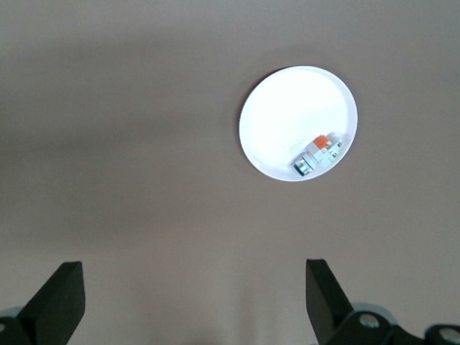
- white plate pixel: (282, 124)
